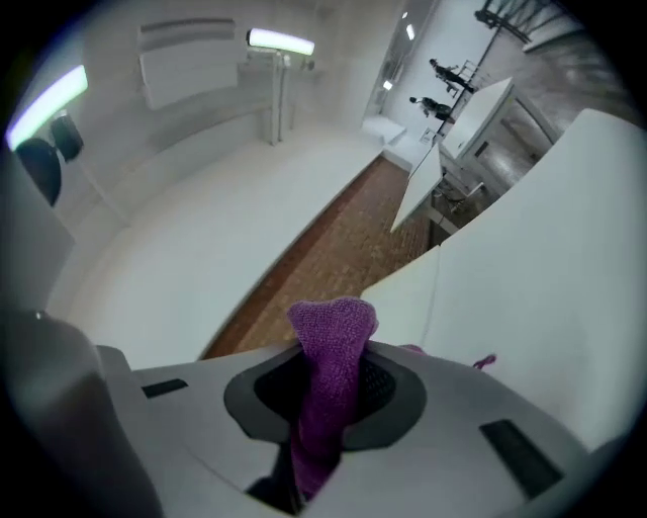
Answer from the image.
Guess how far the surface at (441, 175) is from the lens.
709 millimeters.
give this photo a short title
purple fabric at the gripper
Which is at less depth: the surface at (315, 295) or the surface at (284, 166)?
The surface at (315, 295).
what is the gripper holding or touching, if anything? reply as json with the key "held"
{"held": "purple fabric item"}
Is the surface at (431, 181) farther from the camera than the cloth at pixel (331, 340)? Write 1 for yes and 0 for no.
1
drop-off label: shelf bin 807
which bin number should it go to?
it should go to bin 807.
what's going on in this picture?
a wrist camera looks past a grey gripper with a purple fabric item, with white surfaces, a brown wood-look floor and lit lamps around it.
